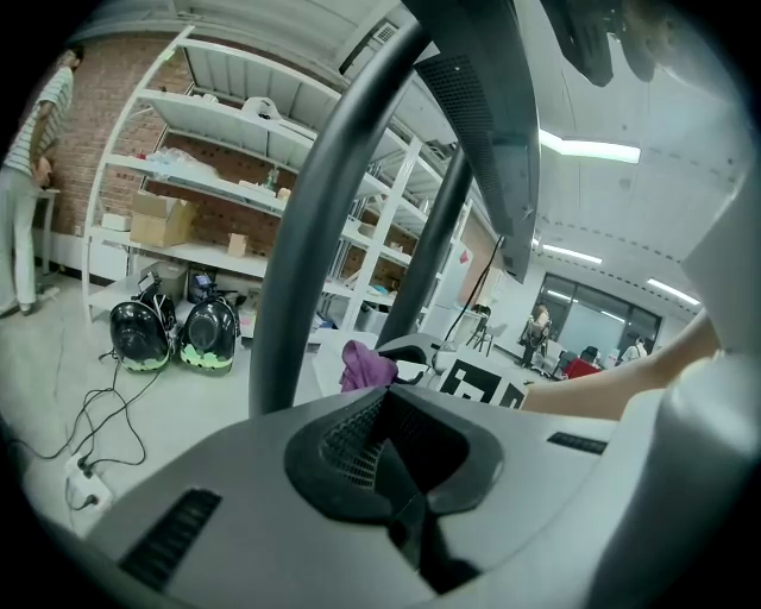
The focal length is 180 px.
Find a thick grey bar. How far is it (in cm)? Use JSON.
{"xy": [442, 220], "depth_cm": 26.9}
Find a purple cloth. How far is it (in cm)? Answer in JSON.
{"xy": [369, 369], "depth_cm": 21.9}
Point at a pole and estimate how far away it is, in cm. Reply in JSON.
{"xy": [328, 181], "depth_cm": 11.3}
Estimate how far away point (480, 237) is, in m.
3.375
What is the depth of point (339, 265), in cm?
185.8
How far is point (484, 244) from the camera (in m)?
3.533
